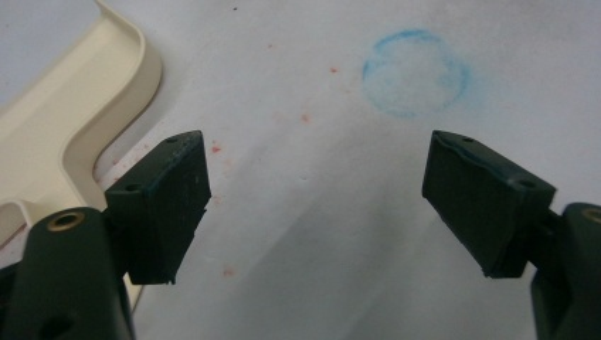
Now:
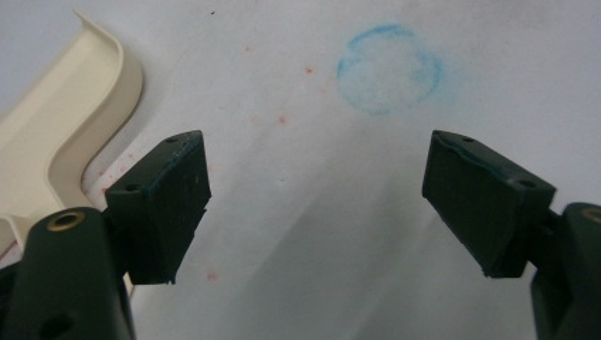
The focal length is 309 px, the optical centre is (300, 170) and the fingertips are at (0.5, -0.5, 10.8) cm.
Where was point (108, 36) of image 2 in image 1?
[129, 25]
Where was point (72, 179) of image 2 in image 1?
[85, 167]
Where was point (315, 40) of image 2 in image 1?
[340, 41]
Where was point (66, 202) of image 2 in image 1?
[79, 189]
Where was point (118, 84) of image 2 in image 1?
[138, 73]
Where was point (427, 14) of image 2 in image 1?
[455, 21]
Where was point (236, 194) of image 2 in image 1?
[254, 190]
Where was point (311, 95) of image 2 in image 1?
[335, 95]
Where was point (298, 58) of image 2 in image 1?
[322, 58]
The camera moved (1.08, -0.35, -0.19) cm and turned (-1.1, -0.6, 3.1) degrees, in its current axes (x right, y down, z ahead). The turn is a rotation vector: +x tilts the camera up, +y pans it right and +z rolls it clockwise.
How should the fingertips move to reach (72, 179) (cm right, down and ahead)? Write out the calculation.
In image 1: (85, 167)
Lens distortion: small
With the camera's turn undone = (85, 167) rotated by (1.1, 0.6, -3.1) degrees = (90, 173)
Shift in x = 90 - 72 = 18 px
Pixels from centre = 90 - 300 = -210 px
Depth = (focal length × move right - pixels from centre × move ahead) / shift = (309 × 1.08 - (-210) × (-0.19)) / 18 = (333.72 - 39.9) / 18 = 293.82 / 18 = 16.3 cm
Right of the camera ≈ -12.2 cm
Down from the camera ≈ 0.5 cm
Offset = (right, down, depth) - fingertips = (-12.2, 0.5, 16.3) - (0.5, -0.5, 10.8) = (-12.7, 1.0, 5.5) cm
If I closed now, would that point be between the fingertips? no
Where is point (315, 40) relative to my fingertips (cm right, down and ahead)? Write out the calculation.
In image 1: (340, 41)
Lens distortion: small
With the camera's turn undone = (340, 41) rotated by (1.1, 0.6, -3.1) degrees = (336, 32)
Shift in x = 336 - 315 = 21 px
Pixels from centre = 336 - 300 = 36 px
Depth = (focal length × move right - pixels from centre × move ahead) / shift = (309 × 1.08 - 36 × (-0.19)) / 21 = (333.72 - (-6.84)) / 21 = 340.56 / 21 = 16.2 cm
Right of the camera = (x - centre x) × depth / focal length = (315 - 300) × 16.2 / 309 = 0.8 cm
Down from the camera = (y - centre y) × depth / focal length = (40 - 170) × 16.2 / 309 = -6.8 cm
Offset = (right, down, depth) - fingertips = (0.8, -6.8, 16.2) - (0.5, -0.5, 10.8) = (0.3, -6.3, 5.4) cm
If I closed now, would that point be between the fingertips? no
